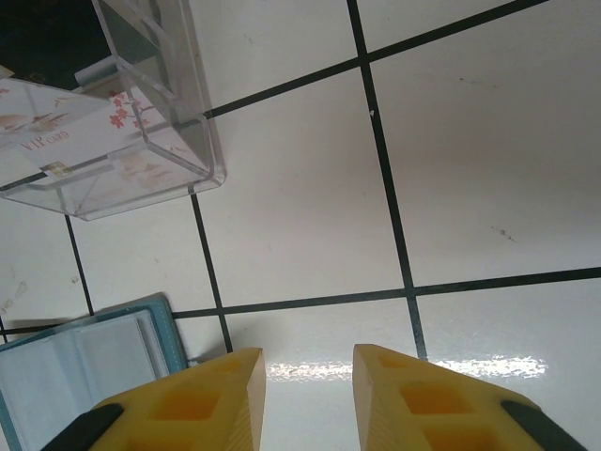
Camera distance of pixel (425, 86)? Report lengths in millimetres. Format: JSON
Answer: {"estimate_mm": 146}
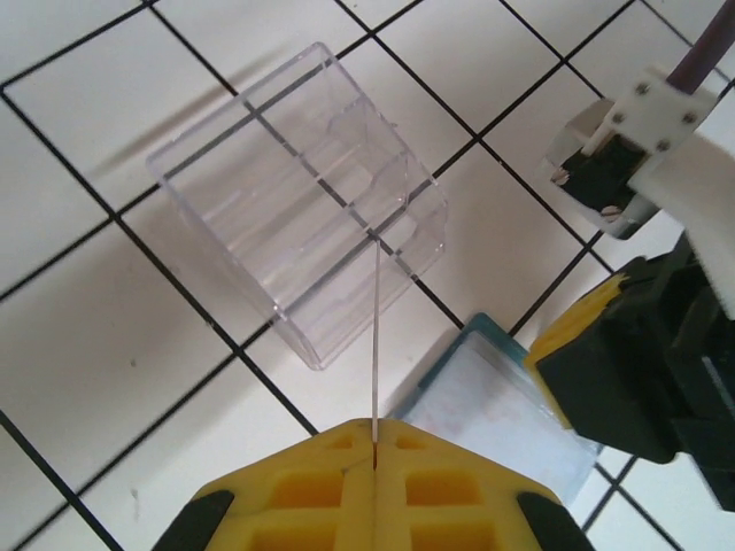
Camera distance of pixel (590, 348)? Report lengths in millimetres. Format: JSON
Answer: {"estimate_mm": 164}
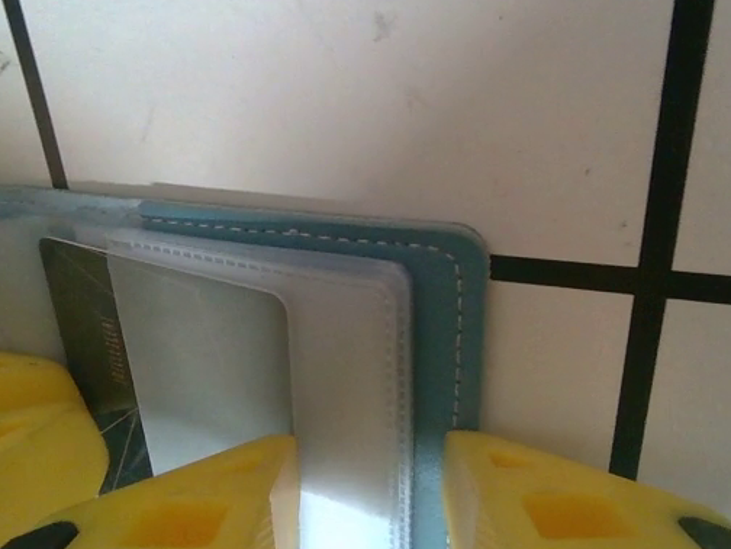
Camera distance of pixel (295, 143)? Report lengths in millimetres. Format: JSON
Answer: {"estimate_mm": 84}
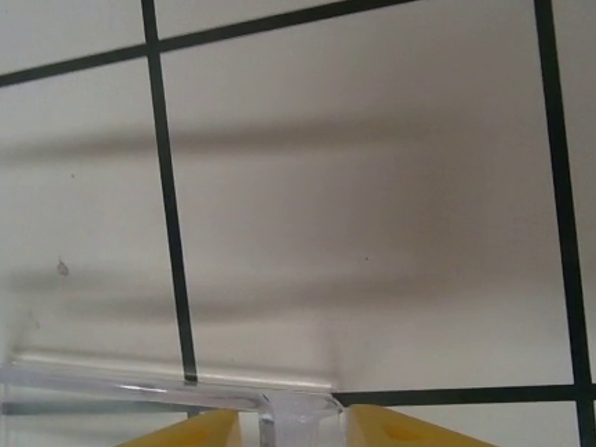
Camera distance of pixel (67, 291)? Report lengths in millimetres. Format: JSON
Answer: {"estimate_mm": 159}
